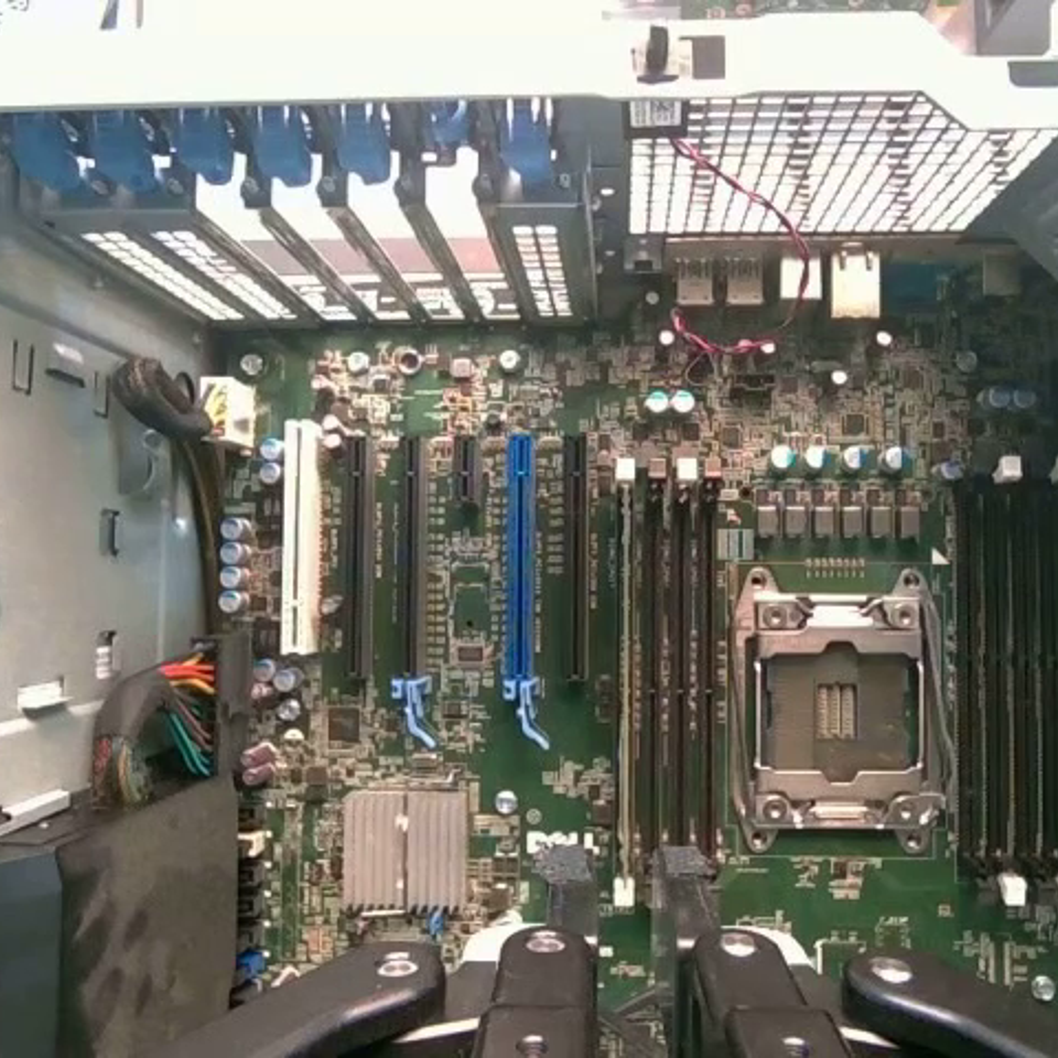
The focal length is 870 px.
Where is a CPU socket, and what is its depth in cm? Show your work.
Position in the image: (832, 704)
Edge pixels: (836, 826), (840, 595)
Size in pixels = sqrt((840 - 836)**2 + (826 - 595)**2) = 231 px
Real size ~ 8.3 cm
Depth = focal length * real size / size in pixels = 870 * 8.3 / 231 = 31.3 cm
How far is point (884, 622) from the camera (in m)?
0.316
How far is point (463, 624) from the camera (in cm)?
32.6
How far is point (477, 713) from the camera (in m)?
0.324
